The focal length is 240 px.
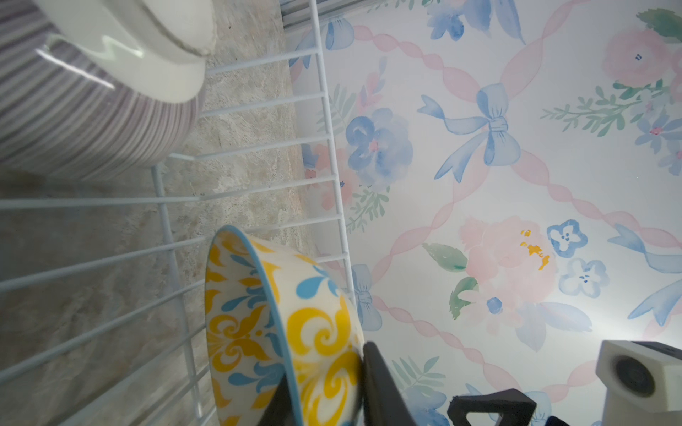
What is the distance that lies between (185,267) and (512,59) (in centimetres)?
59.2

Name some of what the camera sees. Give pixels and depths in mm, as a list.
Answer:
- purple-striped bowl [74, 110]: 71 mm

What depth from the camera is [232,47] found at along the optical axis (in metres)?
0.266

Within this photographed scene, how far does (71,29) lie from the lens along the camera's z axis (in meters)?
0.064

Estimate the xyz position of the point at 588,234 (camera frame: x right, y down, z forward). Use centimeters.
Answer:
(45.3, 2.5, 42.5)

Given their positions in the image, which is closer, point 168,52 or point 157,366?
point 168,52

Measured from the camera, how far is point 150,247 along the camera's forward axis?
0.488 feet

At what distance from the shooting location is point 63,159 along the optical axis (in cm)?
8.0

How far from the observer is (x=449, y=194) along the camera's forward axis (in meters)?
0.475

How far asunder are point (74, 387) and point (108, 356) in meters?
0.015

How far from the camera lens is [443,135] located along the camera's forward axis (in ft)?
1.542

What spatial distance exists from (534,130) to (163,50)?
560 mm

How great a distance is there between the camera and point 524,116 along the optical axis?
0.438 metres

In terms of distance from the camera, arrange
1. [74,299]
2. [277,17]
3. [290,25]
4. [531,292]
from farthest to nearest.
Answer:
1. [290,25]
2. [531,292]
3. [277,17]
4. [74,299]

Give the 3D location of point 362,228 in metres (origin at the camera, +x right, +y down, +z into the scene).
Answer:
(0.058, 0.019, 0.519)

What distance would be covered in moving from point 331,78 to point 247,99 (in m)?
0.283

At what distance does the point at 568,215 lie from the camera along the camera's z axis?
0.431m
